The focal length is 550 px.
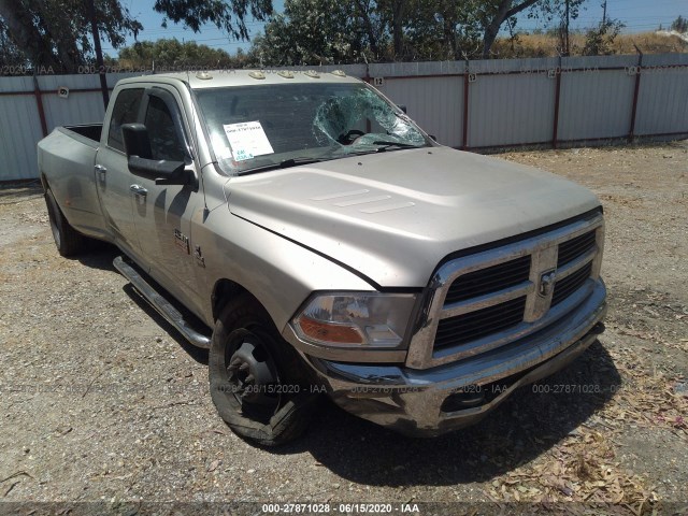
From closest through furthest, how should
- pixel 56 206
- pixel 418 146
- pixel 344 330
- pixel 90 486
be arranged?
1. pixel 344 330
2. pixel 90 486
3. pixel 418 146
4. pixel 56 206

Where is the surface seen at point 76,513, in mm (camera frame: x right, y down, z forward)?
(-1251, 1196, 2566)

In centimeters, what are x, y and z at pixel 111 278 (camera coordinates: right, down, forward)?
(-241, 22, 566)

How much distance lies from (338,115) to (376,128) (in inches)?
14.9

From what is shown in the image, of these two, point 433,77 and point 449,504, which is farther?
point 433,77

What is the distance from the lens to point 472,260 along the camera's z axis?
2.33 m

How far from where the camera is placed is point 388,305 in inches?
88.4

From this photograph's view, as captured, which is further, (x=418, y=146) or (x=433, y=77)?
(x=433, y=77)

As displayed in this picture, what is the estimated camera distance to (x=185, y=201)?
332 cm

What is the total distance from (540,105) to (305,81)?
1186 cm

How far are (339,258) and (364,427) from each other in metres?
1.17

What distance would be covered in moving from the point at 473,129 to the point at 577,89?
3.00m

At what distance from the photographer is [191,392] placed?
3492mm

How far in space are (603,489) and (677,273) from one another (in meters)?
3.32

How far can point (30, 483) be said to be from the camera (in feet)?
9.08

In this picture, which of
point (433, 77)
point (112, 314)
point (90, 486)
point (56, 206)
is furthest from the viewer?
point (433, 77)

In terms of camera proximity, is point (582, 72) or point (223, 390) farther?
point (582, 72)

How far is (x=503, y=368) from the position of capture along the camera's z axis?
8.05ft

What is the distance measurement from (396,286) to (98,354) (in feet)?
9.15

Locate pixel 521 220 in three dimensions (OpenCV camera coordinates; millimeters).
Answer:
(825, -172, 2541)

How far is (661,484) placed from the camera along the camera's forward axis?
2574mm

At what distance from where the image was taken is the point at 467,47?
76.3 feet

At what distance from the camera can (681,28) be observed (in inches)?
1852
